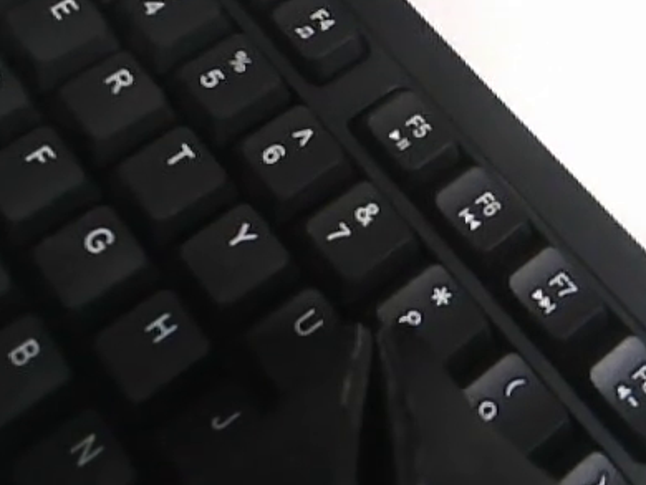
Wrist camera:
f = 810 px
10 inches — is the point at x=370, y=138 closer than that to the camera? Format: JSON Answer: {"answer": true}
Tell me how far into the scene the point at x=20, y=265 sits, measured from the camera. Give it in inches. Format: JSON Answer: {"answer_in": 5.4}
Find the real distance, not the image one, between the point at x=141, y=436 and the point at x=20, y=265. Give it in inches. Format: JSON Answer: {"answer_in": 1.4}
